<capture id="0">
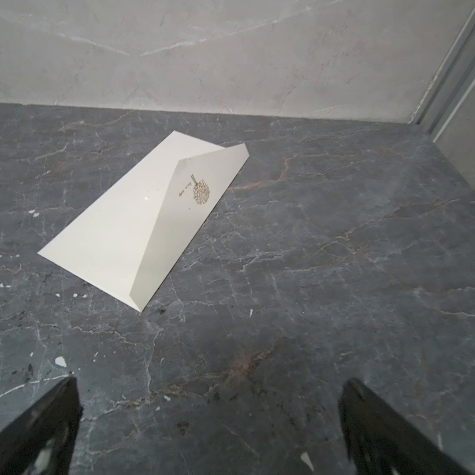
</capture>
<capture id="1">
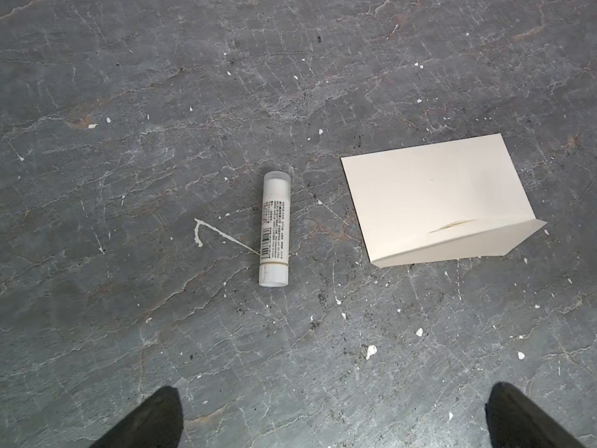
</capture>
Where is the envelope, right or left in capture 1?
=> right
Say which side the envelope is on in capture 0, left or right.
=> left
